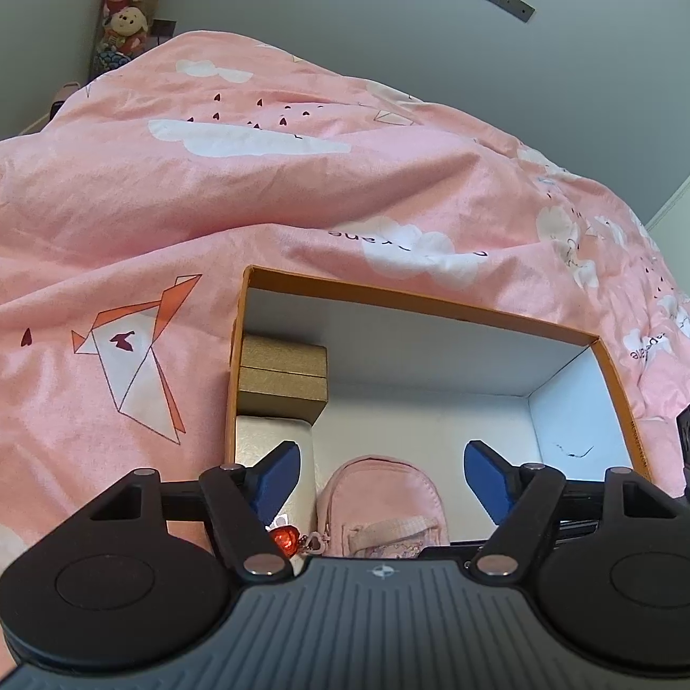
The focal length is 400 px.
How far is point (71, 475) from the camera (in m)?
0.17
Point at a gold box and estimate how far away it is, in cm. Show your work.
Position in the image: (281, 377)
Opposite edges: (277, 417), (288, 342)
Span in the image = √((288 − 277)² + (417 − 342)²) = 76 px
True span ≈ 5.0 cm
Distance from the camera = focal length × true span ÷ span in the image = 400 × 5.0 ÷ 76 = 26.3 cm
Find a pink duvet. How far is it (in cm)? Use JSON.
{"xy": [108, 233], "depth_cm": 25.3}
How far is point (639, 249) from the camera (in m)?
1.00
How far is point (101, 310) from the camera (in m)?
0.24
